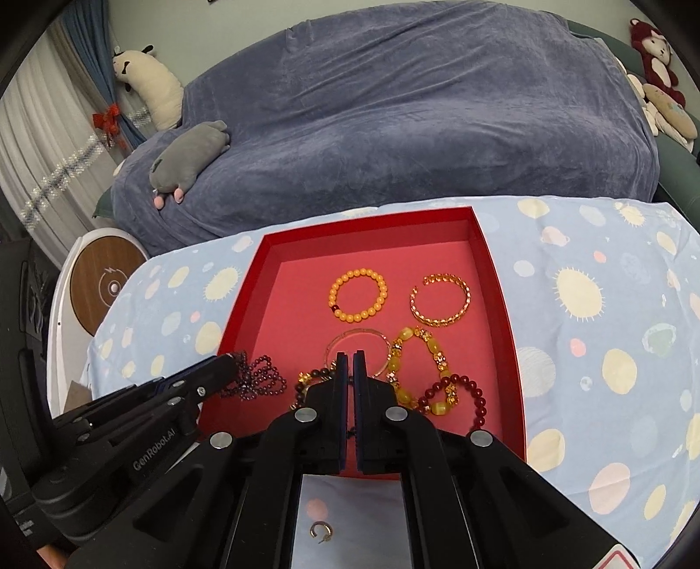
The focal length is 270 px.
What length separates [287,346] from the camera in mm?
264

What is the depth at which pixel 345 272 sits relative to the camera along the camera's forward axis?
0.304 metres

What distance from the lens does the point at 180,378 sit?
4.67 inches

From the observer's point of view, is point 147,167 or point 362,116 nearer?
point 362,116

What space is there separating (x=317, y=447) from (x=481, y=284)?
22.5 cm

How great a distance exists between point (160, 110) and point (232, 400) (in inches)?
71.08

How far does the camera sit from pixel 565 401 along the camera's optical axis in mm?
155

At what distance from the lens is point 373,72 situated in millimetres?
783

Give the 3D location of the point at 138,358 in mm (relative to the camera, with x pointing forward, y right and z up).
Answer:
(321, -336, -101)

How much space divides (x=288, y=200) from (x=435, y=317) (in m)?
0.684

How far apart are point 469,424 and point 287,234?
0.270 meters

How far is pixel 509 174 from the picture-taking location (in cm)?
62.0

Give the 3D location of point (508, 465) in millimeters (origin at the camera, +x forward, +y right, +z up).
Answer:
(52, 41, -45)

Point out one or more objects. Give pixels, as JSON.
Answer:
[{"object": "small hoop earring", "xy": [322, 532]}, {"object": "clear bangle", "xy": [359, 331]}]

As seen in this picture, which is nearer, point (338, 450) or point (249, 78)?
point (338, 450)

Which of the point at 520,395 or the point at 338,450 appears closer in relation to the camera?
the point at 338,450

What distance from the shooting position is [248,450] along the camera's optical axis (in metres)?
0.067

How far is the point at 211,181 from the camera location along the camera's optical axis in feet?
2.726
